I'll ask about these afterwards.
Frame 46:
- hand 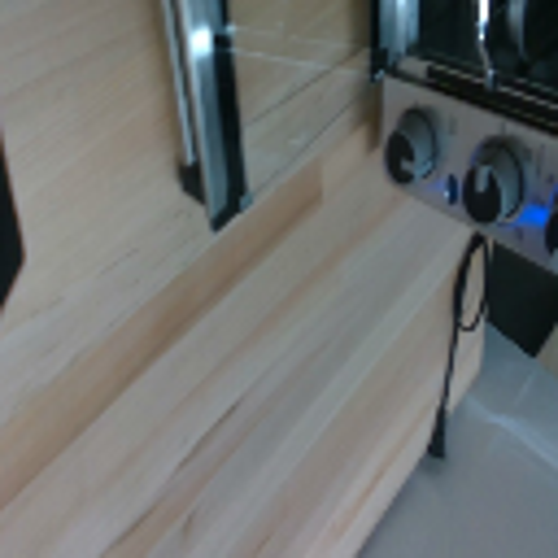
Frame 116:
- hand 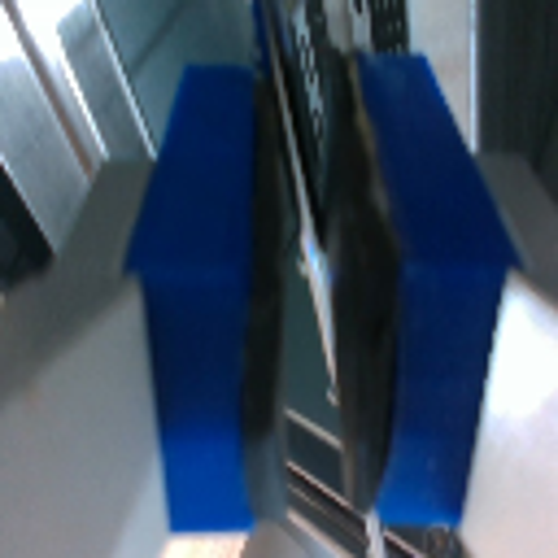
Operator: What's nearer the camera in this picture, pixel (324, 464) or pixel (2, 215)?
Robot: pixel (2, 215)
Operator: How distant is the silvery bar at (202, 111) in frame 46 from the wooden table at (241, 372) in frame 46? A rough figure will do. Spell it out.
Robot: eighteen centimetres
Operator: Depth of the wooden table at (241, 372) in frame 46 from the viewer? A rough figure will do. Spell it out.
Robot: forty-three centimetres
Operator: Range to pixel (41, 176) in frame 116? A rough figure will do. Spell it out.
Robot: thirteen centimetres
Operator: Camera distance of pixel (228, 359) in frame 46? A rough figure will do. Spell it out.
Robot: forty-one centimetres
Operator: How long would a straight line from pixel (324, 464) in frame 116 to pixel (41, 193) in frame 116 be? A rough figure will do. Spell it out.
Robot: ten centimetres
